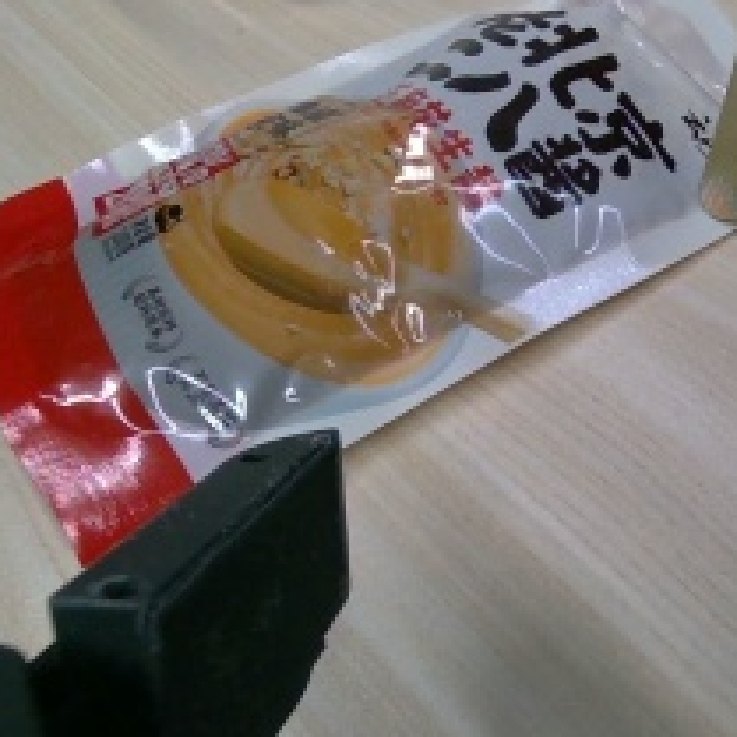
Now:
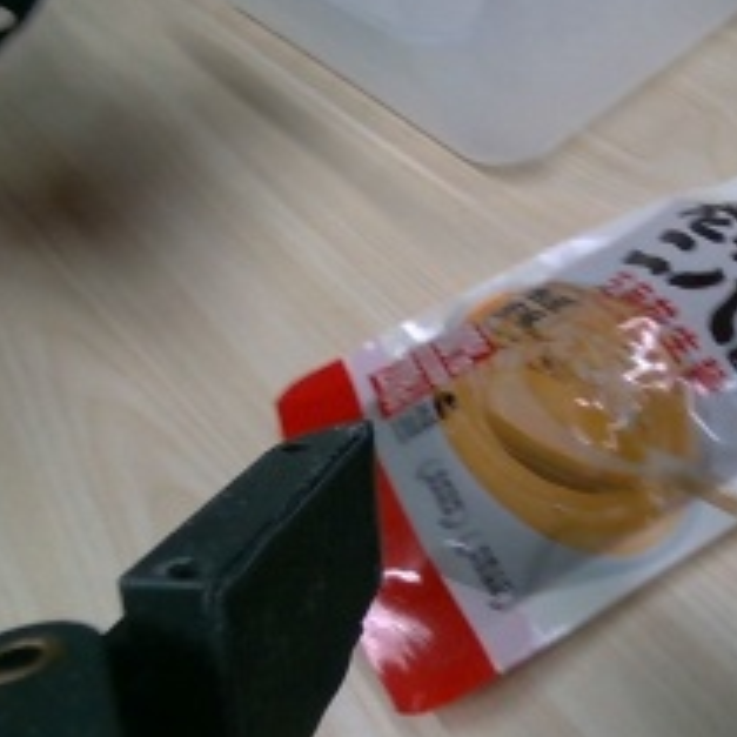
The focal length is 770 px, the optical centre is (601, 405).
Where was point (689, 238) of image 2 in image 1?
[478, 43]
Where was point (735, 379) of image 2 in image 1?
[512, 188]
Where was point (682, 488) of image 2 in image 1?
[446, 309]
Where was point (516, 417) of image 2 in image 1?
[249, 228]
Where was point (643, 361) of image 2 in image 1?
[407, 167]
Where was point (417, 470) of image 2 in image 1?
[125, 289]
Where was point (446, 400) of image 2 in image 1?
[171, 212]
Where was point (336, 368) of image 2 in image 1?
[54, 189]
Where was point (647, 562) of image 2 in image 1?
[403, 394]
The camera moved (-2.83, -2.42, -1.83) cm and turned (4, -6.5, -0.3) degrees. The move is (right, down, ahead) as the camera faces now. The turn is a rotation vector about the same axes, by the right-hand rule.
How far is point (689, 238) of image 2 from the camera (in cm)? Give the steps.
In image 1: (478, 43)
Lens distortion: small
With the camera's turn undone = (478, 43) rotated by (-4, 6.5, 0.3) degrees = (570, 110)
Parallax in y = 110 - 238 = -128 px
Pixels from centre = 110 - 405 = -295 px
Depth = (focal length · move down - pixels from centre · move ahead) / parallax = (770 · (-2.42) - (-295) · (-1.83)) / (-128) = (-1863.4 - 539.85) / (-128) = -2403.25 / (-128) = 18.8 cm
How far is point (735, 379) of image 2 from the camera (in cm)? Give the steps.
In image 1: (512, 188)
Lens distortion: small
With the camera's turn undone = (512, 188) rotated by (-4, 6.5, 0.3) degrees = (602, 246)
Parallax in x = 602 - 735 = -133 px
Pixels from centre = 602 - 601 = 1 px
Depth = (focal length · move right - pixels from centre · move ahead) / parallax = (770 · (-2.83) - 1 · (-1.83)) / (-133) = (-2179.1 - (-1.83)) / (-133) = -2177.27 / (-133) = 16.4 cm
